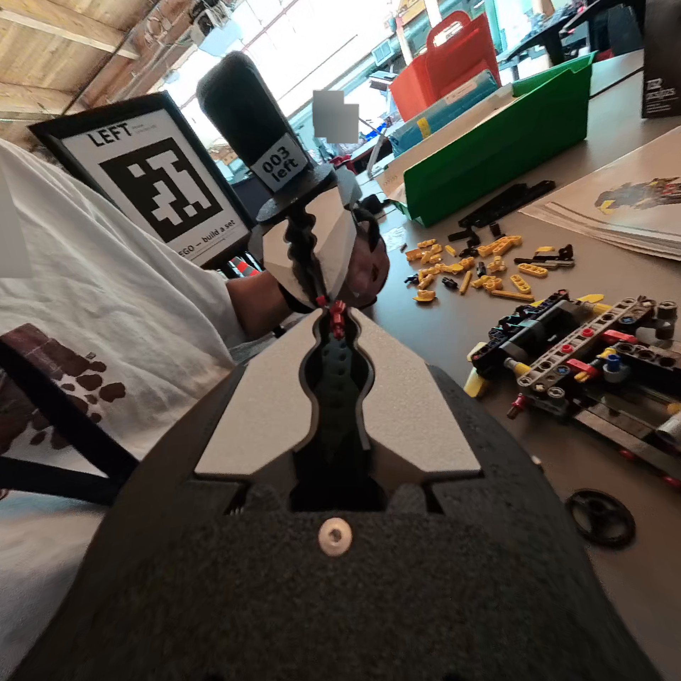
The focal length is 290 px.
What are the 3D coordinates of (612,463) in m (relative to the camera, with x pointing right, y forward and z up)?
(0.135, 0.142, -0.061)

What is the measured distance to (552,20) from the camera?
7.998 ft

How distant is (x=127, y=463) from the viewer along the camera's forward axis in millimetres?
192

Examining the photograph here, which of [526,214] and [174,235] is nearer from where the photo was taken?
[526,214]

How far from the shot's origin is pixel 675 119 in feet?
1.147

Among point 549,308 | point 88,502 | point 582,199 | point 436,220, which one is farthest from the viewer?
point 436,220

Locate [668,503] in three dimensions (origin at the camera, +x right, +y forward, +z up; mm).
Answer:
(141, 123, -70)

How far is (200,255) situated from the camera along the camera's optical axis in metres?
0.600

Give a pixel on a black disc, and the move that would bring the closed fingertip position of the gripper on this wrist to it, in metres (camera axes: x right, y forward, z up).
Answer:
[601, 521], offset (0.117, -0.025, -0.096)

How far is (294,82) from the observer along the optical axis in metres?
4.662

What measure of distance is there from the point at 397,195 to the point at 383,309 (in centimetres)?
30.2

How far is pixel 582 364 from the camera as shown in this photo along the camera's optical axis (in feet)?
0.521

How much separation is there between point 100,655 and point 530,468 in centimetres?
8.0

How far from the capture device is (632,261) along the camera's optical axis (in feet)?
0.746

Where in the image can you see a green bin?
[497,162]

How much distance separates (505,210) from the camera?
15.39 inches

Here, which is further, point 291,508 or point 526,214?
point 526,214

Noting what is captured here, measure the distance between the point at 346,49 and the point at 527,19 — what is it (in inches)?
97.85

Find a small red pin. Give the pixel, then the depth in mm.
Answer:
[337, 320], 132 mm

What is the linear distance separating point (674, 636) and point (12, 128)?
20.962 ft
